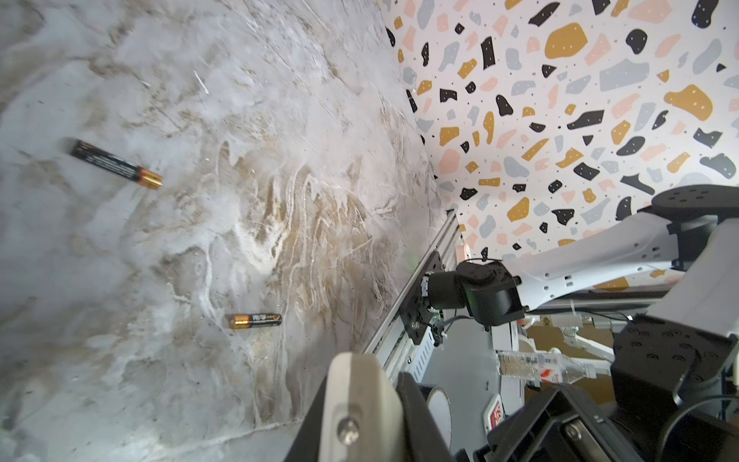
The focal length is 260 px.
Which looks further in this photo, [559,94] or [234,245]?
[559,94]

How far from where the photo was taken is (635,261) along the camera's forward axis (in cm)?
33.4

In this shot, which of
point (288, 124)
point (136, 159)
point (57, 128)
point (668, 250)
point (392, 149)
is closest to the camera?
point (57, 128)

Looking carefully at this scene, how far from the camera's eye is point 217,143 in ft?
0.736

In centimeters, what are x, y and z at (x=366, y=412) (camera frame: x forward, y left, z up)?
(6.3, -0.1, -3.8)

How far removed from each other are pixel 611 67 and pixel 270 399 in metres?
0.749

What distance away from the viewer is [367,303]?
34.8cm

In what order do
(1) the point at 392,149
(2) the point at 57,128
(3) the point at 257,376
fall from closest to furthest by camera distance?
(2) the point at 57,128 < (3) the point at 257,376 < (1) the point at 392,149

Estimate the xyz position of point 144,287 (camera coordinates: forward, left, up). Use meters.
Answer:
(0.170, 0.144, -0.027)

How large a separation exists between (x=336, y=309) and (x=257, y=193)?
0.147 meters

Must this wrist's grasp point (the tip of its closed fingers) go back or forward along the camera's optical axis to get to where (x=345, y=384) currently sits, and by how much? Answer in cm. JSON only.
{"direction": "back", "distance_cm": 2.7}

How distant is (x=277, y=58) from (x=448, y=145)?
0.487 metres

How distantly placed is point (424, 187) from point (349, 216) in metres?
0.288

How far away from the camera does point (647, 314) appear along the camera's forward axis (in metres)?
0.236

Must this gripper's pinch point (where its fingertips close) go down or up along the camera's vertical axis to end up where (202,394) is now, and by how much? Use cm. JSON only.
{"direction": "down", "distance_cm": 5.0}

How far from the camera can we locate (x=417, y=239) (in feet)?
1.647

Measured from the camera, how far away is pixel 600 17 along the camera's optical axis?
0.472 metres

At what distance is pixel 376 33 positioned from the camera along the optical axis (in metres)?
0.522

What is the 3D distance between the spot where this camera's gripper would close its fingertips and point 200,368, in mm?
153

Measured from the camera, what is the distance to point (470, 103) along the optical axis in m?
0.610

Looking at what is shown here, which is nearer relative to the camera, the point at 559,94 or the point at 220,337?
the point at 220,337

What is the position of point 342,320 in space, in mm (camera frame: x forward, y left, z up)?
(307, 26, -86)

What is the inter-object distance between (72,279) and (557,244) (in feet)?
2.678

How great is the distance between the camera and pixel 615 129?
52.1 centimetres

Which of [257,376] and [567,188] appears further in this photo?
[567,188]

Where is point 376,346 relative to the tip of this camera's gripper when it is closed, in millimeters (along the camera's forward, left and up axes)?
(252, -16, -78)

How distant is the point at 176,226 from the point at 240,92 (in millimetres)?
141
